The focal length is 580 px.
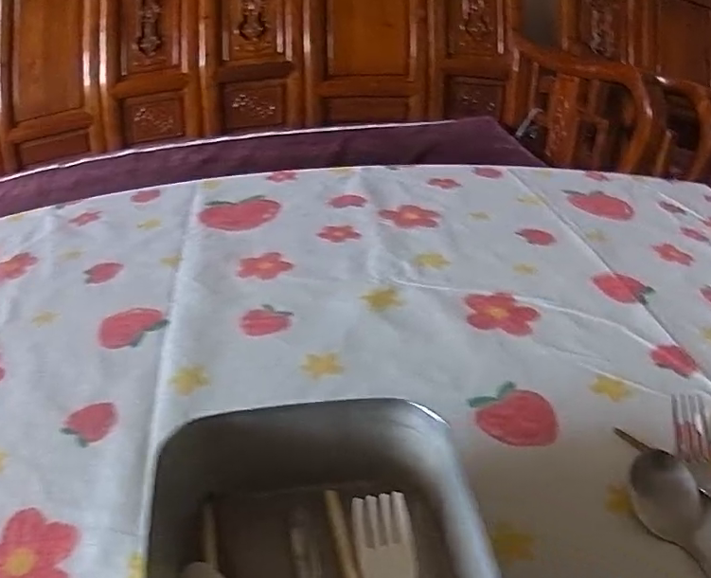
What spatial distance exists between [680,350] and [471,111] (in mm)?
1018

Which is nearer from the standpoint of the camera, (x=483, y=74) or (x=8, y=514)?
(x=8, y=514)

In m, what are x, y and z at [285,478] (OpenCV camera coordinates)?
(-0.034, 0.087, 0.262)

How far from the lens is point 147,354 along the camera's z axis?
0.37 meters

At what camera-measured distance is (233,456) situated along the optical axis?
0.821 ft

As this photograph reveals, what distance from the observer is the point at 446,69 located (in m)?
1.25

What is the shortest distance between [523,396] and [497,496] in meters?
0.08

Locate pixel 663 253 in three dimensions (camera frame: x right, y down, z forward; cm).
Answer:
(29.7, -4.8, 51.8)

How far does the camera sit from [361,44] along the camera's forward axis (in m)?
1.21

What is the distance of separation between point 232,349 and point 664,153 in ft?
2.86

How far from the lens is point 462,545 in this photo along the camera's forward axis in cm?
21.4

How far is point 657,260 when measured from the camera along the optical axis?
502 mm

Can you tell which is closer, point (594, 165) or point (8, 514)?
point (8, 514)

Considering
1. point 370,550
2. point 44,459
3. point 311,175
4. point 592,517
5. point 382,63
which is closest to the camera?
point 370,550

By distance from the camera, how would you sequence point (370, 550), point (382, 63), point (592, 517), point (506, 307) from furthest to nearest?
1. point (382, 63)
2. point (506, 307)
3. point (592, 517)
4. point (370, 550)

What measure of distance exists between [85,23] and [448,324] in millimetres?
1172

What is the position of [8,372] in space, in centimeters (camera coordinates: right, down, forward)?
(-24.7, 4.4, 35.9)

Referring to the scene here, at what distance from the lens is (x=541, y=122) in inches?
44.81

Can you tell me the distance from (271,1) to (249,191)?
0.78 meters

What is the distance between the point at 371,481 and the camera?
26.6 cm

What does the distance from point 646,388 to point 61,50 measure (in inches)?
51.73

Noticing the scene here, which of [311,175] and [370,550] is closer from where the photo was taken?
[370,550]

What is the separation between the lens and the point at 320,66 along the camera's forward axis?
4.003ft
